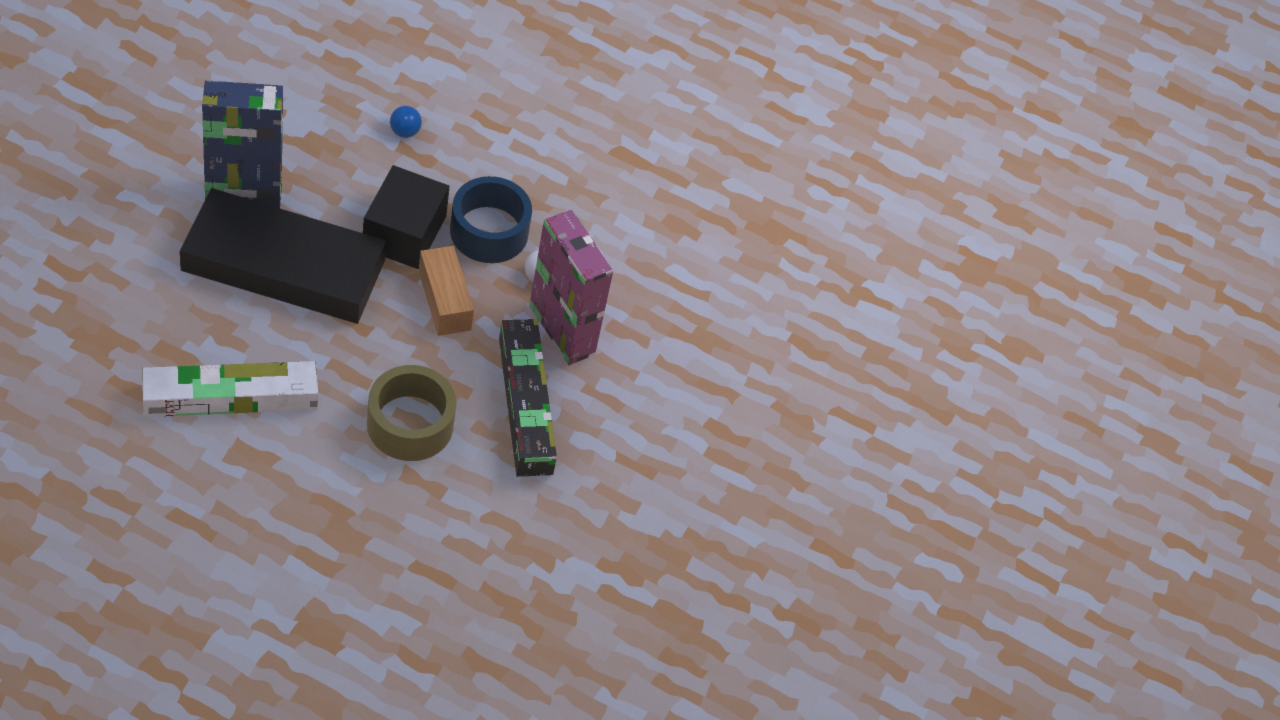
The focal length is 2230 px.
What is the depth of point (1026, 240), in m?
2.829
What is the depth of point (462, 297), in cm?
260.5
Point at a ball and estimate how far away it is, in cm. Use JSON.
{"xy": [405, 121], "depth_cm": 275.1}
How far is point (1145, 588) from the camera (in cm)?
255.9
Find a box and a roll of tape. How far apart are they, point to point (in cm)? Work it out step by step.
Box: at (407, 214), depth ≈ 263.6 cm
Roll of tape: at (411, 386), depth ≈ 255.0 cm
Gap in the image plane ≈ 20.2 cm
Depth gap = 263.6 - 255.0 = 8.6 cm
Straight-line distance = √(gap in the image plane² + depth gap²) = √(20.2² + 8.6²) = 22.0 cm
